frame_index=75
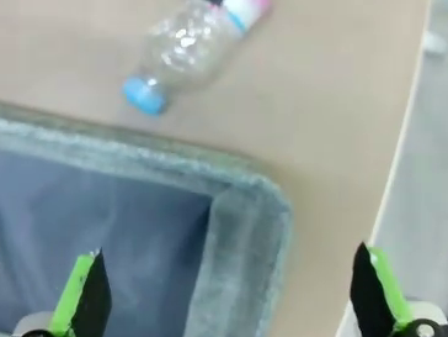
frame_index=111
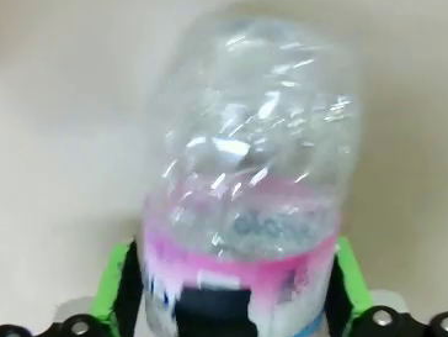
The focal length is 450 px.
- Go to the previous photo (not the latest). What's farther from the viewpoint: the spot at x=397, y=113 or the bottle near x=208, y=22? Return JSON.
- {"answer": "spot at x=397, y=113"}
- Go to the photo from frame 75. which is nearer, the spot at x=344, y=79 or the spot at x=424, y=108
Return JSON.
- {"answer": "spot at x=344, y=79"}
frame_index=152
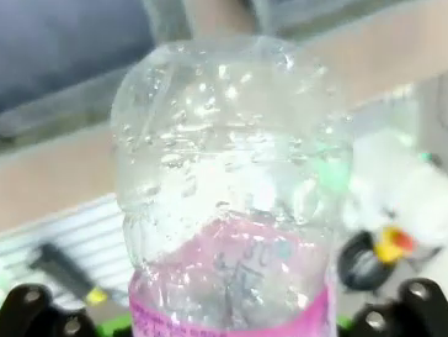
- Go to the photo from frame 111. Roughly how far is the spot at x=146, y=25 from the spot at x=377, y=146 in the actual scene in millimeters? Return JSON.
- {"answer_mm": 85}
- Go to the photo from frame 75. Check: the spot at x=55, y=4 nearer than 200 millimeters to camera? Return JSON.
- {"answer": false}
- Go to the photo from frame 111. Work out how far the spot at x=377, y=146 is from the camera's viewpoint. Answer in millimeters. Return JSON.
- {"answer_mm": 144}
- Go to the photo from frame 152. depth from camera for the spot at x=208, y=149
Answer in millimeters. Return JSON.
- {"answer_mm": 91}
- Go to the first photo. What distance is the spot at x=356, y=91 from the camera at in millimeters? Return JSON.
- {"answer_mm": 362}
